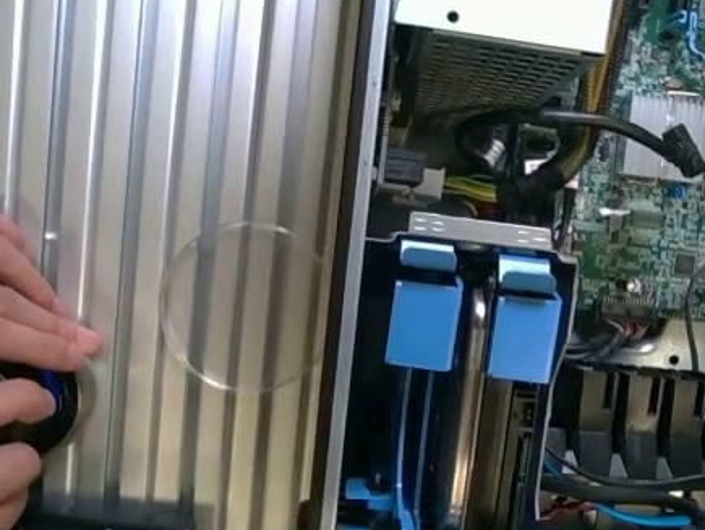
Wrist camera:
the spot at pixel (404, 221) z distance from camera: 225 millimeters
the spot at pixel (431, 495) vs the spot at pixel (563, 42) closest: the spot at pixel (563, 42)
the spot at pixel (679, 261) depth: 331 millimeters
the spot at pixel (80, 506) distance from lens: 362 millimeters
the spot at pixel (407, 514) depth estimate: 218 millimeters
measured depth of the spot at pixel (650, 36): 326 millimeters
